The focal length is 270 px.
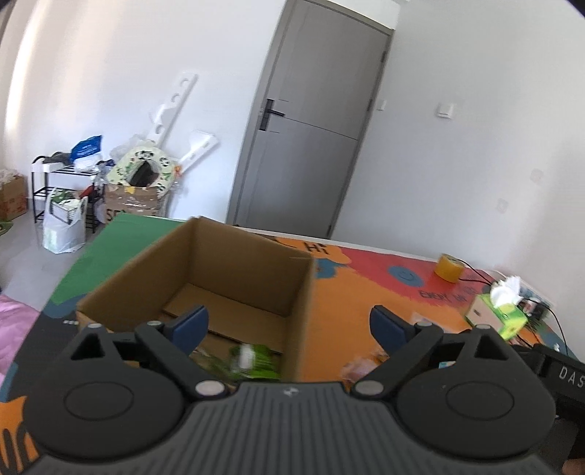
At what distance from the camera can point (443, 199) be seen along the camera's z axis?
3.824 feet

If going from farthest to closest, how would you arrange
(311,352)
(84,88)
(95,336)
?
(84,88)
(311,352)
(95,336)

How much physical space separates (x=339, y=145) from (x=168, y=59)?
142.9 cm

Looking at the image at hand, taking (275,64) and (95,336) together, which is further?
(275,64)

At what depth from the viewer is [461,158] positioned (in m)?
1.060

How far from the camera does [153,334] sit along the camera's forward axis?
8.4 centimetres

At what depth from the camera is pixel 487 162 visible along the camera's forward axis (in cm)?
91.0

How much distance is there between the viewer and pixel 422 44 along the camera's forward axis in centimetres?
127.7

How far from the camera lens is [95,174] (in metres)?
1.356

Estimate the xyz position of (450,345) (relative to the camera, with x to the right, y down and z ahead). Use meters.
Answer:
(0.059, 0.038, 0.083)

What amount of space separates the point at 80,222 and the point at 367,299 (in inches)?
68.23

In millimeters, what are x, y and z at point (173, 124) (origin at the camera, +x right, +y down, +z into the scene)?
(-800, -824, 1622)

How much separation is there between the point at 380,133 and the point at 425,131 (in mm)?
495

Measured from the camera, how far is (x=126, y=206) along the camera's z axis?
147.2 cm

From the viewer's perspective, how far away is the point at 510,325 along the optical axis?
0.385 m

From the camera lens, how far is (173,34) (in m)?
1.316

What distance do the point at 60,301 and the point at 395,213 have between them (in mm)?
1594

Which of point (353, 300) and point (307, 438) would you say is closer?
point (307, 438)

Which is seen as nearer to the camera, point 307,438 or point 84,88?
point 307,438

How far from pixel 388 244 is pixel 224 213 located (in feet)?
3.925

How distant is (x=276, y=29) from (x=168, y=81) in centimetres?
83.0

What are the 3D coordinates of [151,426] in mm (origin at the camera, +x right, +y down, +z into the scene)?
(-30, 39, 43)

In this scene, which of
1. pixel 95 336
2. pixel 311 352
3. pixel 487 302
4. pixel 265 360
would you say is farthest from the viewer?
pixel 487 302
